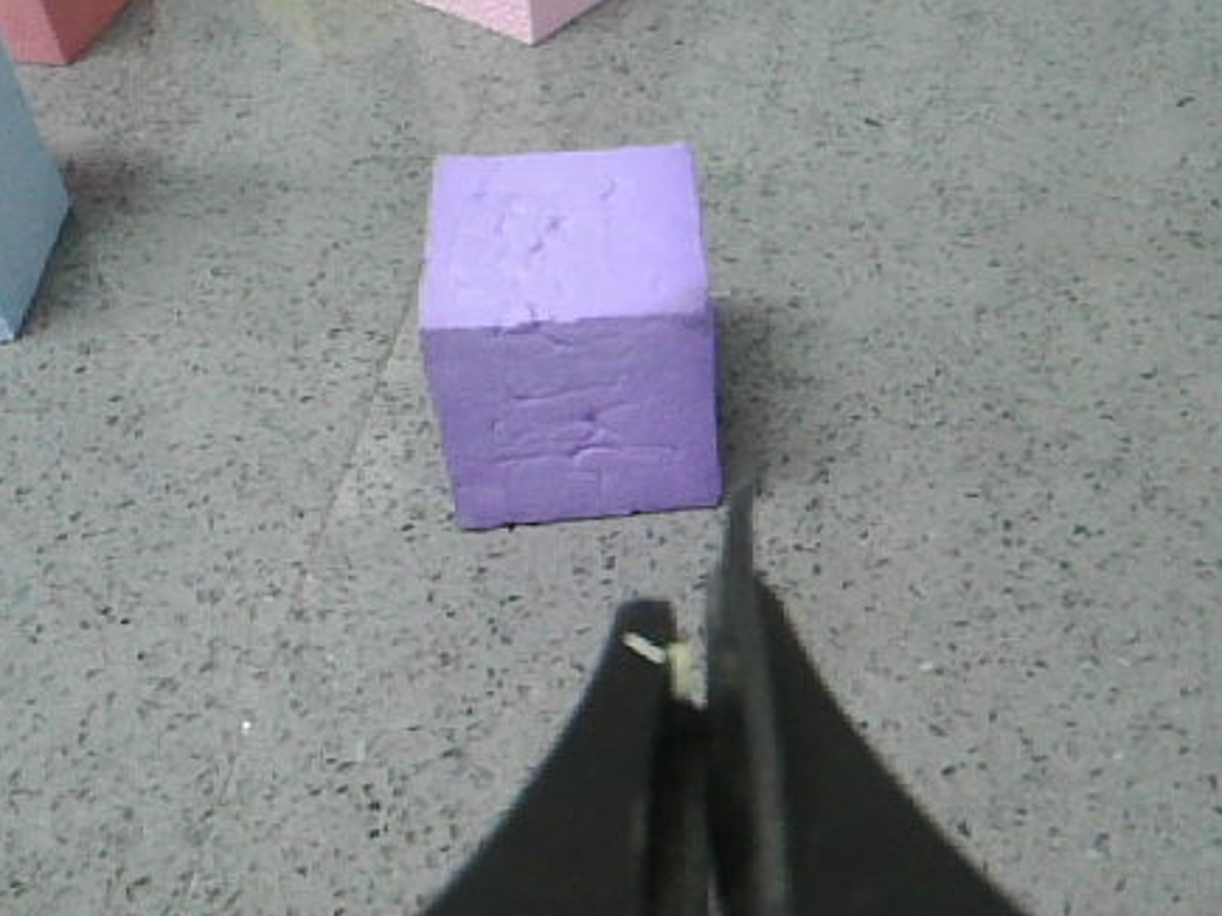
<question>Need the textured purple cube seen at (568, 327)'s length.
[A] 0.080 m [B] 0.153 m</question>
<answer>[A]</answer>
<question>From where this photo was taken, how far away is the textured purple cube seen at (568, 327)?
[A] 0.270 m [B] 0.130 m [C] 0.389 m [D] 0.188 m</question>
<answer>[A]</answer>
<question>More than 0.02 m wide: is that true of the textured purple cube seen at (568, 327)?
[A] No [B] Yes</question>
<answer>[B]</answer>
